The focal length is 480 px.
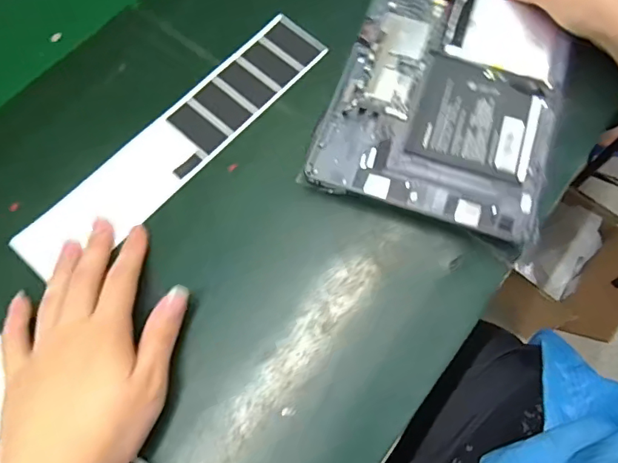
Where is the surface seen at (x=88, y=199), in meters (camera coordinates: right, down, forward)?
(-0.158, -0.025, 0.378)

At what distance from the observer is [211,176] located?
0.373 metres

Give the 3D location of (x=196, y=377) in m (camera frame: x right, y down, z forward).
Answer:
(-0.071, 0.094, 0.336)

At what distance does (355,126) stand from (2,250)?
26.5 centimetres

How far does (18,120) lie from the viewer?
16.06 inches

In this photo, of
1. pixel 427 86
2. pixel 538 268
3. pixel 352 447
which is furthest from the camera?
pixel 538 268

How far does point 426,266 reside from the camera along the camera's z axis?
340mm

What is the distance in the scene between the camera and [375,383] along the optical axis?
0.332 metres

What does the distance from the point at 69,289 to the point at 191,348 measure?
0.087 meters

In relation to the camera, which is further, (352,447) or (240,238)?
(240,238)

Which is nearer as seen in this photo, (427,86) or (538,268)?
(427,86)

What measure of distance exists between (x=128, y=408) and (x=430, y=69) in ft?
1.008

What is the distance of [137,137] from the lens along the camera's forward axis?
0.393 metres

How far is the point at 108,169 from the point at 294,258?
15.7 cm

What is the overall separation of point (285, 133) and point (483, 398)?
31.0 centimetres

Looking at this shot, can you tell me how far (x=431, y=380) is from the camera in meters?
0.323

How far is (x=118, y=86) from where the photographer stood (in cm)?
40.5

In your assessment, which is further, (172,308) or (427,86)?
(427,86)

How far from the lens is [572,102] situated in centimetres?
34.9

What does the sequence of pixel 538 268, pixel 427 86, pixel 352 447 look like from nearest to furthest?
pixel 352 447, pixel 427 86, pixel 538 268

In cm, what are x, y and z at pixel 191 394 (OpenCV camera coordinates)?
(-7.3, 10.4, 33.3)

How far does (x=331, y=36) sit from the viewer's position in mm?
397

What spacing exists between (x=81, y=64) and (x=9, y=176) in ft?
0.346
